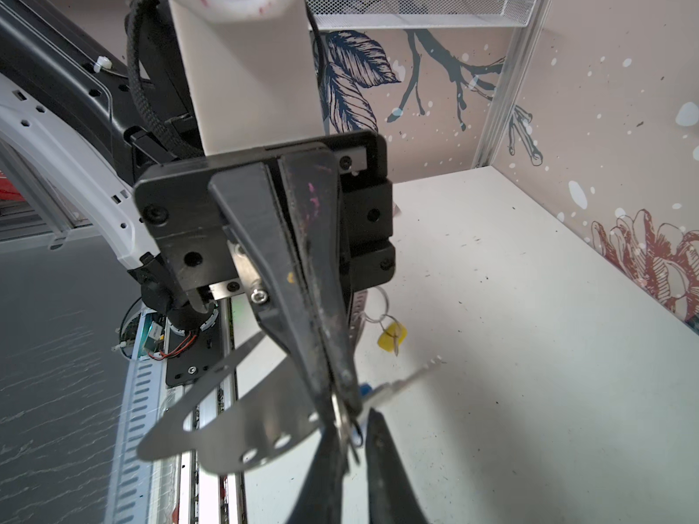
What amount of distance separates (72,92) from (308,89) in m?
0.217

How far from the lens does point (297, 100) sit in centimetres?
11.8

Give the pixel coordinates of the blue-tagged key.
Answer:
(384, 388)

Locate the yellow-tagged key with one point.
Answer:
(391,338)

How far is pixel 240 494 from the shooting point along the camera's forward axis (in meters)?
0.334

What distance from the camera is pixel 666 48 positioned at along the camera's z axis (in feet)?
1.522

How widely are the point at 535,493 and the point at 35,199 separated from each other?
0.887 metres

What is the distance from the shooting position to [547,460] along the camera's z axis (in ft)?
1.156

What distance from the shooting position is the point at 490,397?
1.312ft

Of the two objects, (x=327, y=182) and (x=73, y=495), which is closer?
(x=327, y=182)

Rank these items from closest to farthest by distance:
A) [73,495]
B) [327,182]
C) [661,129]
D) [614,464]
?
[327,182] < [73,495] < [614,464] < [661,129]

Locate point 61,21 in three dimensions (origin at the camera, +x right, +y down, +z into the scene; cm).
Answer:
(-21.8, -17.1, 22.7)

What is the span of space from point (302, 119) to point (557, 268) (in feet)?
2.002

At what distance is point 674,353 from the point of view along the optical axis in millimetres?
445

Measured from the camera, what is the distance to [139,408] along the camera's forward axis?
1.269 feet

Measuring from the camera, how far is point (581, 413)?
0.387 metres

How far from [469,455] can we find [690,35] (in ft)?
2.193

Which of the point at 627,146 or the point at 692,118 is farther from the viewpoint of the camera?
the point at 627,146

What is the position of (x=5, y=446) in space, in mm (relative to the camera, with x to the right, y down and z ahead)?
(-401, 201, 357)
